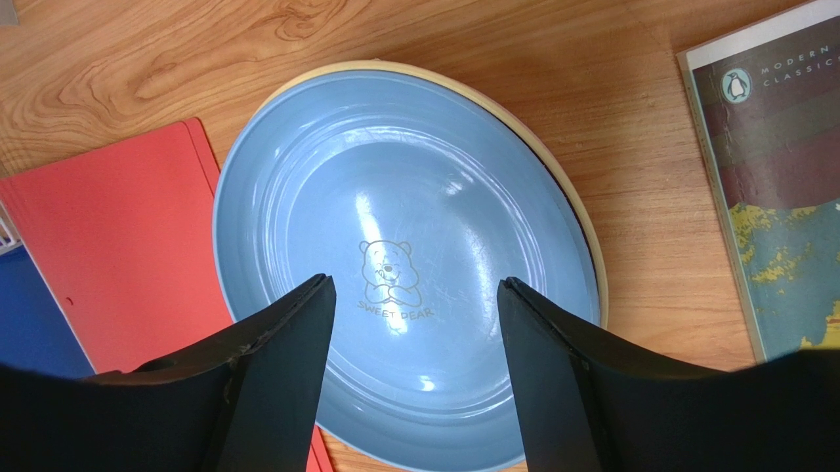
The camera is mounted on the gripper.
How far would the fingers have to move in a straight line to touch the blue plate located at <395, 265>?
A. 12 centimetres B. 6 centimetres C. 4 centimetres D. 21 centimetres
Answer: B.
